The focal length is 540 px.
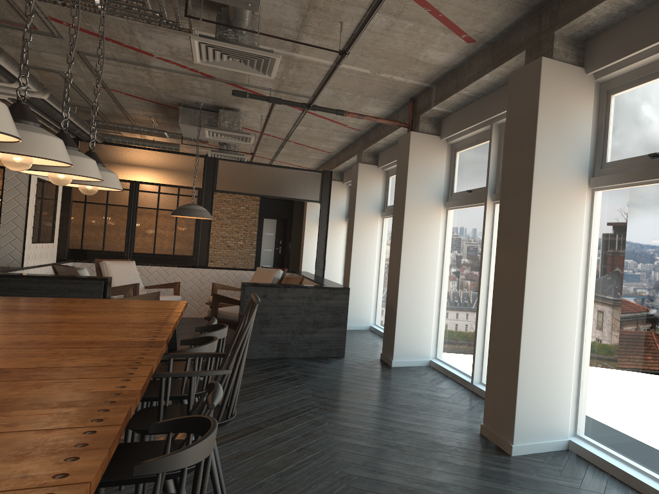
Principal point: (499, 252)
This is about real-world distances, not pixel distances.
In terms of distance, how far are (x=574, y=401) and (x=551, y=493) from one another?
35.5 inches

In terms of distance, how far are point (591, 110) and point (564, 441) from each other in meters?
2.33

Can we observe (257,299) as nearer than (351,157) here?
Yes

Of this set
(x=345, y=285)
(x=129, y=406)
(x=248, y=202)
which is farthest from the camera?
(x=248, y=202)

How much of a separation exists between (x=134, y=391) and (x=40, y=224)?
6.38 metres

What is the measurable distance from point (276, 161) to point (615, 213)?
1011cm

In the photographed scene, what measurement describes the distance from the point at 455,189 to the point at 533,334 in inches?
119

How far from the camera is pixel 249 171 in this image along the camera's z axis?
9656 millimetres

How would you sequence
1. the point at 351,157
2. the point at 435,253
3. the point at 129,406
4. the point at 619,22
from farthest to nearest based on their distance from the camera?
1. the point at 351,157
2. the point at 435,253
3. the point at 619,22
4. the point at 129,406

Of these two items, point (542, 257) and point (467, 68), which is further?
point (467, 68)

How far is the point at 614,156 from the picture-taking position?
3.72 m

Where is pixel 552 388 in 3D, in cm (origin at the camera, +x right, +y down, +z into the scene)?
(37, 94, 369)

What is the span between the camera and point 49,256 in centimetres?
677

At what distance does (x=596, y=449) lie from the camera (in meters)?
3.58

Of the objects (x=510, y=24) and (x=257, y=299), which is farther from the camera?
(x=510, y=24)

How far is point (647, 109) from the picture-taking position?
3.46 meters

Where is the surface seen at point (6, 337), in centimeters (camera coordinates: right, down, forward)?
(-218, 38, 237)

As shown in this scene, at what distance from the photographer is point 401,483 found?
118 inches

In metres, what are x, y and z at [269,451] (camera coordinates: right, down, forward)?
(-1.42, 1.24, 3.32)

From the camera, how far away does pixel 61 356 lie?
2.10 metres

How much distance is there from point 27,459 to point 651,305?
2881mm

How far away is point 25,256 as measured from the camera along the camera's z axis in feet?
19.5

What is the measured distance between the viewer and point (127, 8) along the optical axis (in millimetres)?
3836
